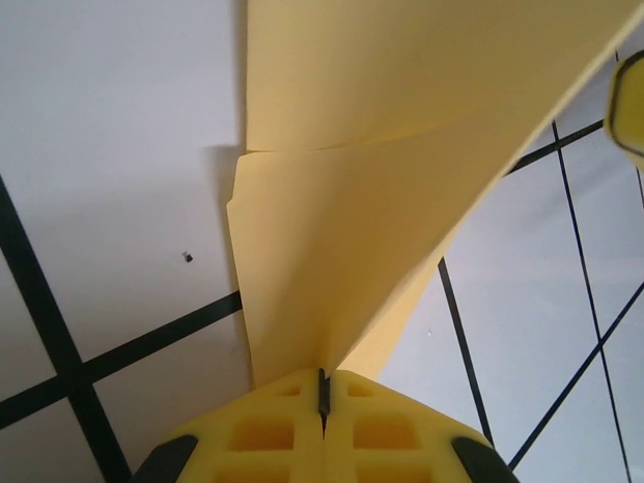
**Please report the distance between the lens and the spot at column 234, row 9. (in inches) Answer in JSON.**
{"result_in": 3.6}

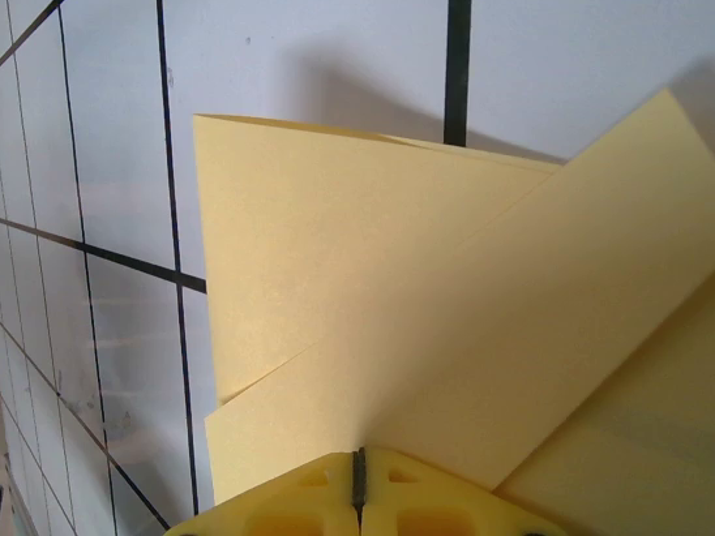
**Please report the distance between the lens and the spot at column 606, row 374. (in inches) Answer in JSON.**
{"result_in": 2.4}

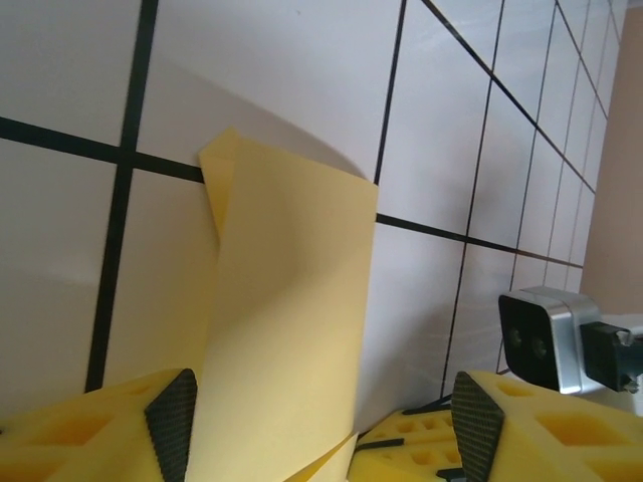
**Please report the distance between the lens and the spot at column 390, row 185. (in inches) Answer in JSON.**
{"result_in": 6.8}

